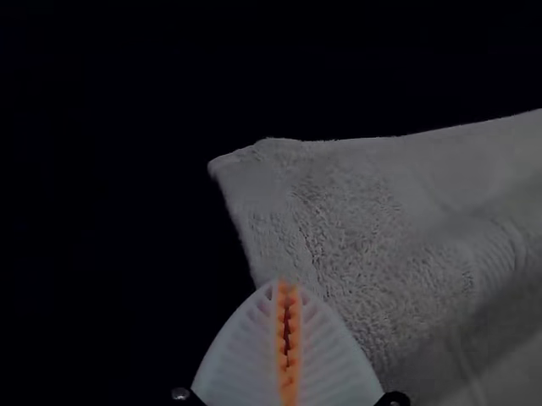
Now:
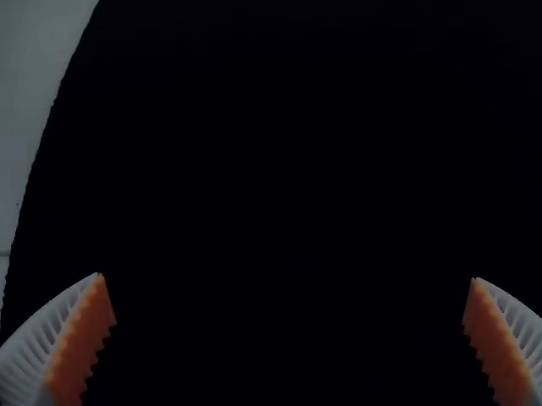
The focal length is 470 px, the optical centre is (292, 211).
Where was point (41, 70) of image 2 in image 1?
out of view
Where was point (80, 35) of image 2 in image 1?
out of view
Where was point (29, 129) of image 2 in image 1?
out of view
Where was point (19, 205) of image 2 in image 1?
out of view
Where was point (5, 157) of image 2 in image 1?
out of view
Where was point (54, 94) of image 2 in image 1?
out of view
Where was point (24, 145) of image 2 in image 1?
out of view
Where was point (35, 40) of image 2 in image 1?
out of view
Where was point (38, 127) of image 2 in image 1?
out of view
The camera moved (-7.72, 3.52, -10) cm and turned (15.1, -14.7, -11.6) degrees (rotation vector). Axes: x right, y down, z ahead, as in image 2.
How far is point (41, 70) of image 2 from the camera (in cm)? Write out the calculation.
In image 1: out of view, so can't triangulate
Depth: about 36.9 cm
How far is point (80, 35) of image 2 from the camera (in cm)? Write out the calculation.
In image 1: out of view, so can't triangulate
Depth: about 40.4 cm
